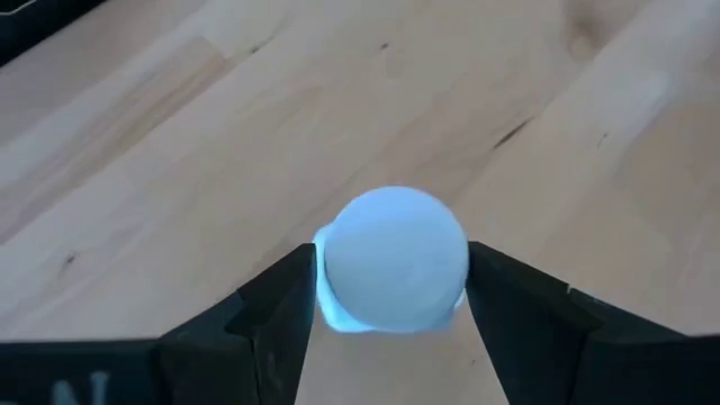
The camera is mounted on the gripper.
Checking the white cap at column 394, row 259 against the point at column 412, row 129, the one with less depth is the white cap at column 394, row 259.
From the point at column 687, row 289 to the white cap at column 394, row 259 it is 18 cm.
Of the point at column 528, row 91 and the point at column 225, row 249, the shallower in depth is the point at column 225, row 249.
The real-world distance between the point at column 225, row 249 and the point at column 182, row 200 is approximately 3 cm.
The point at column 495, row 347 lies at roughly 9 cm from the camera.
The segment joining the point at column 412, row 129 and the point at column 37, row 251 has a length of 20 cm.
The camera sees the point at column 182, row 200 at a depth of 18 cm.
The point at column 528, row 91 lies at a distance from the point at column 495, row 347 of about 17 cm.
